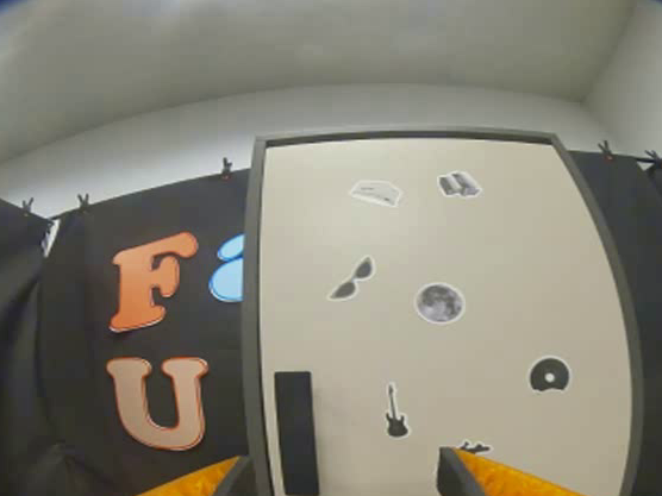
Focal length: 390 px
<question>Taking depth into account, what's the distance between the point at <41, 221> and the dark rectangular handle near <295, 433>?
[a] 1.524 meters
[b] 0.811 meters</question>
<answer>a</answer>
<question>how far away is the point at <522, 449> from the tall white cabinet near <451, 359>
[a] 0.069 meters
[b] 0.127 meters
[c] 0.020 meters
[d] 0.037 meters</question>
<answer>b</answer>
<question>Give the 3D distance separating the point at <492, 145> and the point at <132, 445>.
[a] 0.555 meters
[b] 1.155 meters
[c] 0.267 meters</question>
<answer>b</answer>
